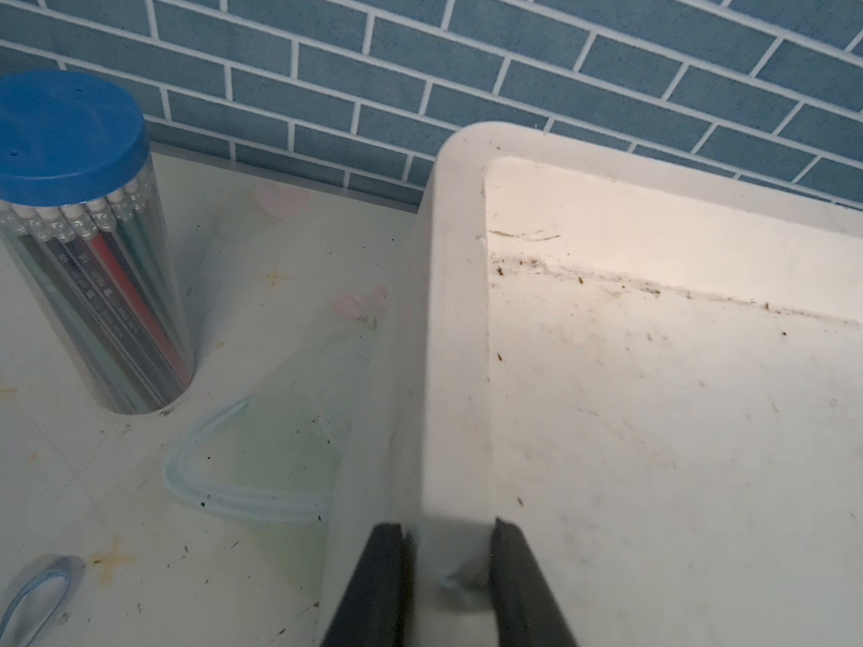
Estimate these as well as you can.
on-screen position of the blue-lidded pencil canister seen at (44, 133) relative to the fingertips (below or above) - above
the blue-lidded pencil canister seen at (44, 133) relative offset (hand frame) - 16cm to the left, 4cm up, 13cm forward
